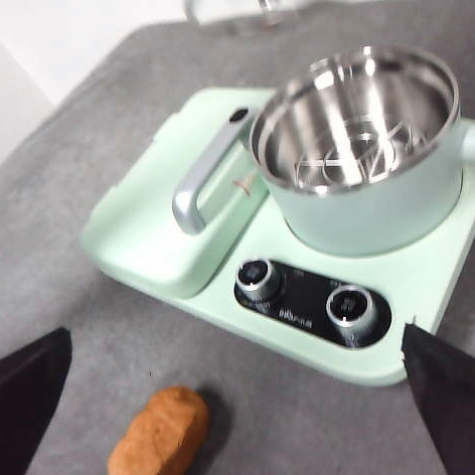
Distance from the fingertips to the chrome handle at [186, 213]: 28 cm.
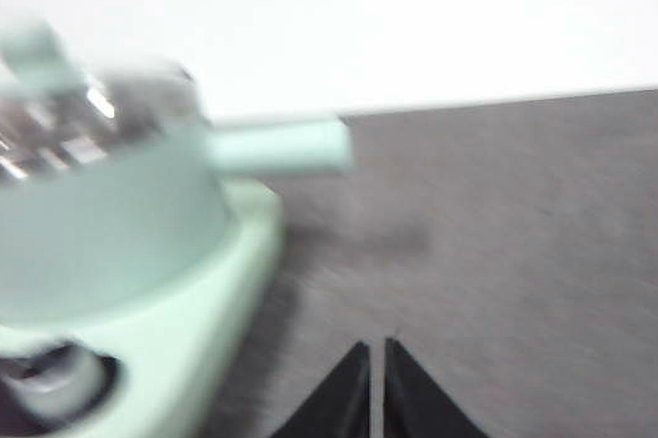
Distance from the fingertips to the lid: 25 cm.
